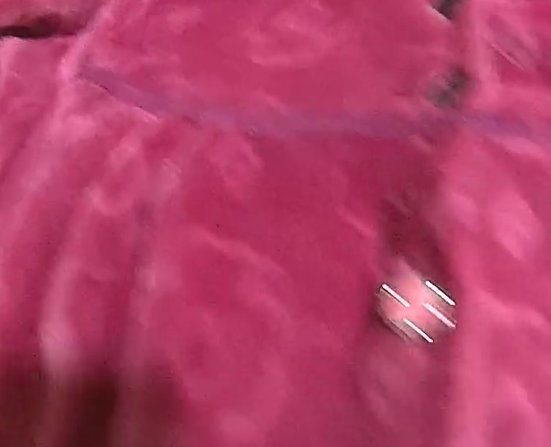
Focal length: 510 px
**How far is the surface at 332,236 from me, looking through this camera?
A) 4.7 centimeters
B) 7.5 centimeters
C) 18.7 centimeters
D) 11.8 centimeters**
C

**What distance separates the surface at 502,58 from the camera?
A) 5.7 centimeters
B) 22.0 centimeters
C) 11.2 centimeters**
B

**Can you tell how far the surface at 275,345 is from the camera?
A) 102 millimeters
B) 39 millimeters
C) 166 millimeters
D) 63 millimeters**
C

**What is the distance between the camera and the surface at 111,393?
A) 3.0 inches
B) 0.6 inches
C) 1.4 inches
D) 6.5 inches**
D

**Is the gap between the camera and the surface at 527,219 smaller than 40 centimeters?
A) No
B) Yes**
B

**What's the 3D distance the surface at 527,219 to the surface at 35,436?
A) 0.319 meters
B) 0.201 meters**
B

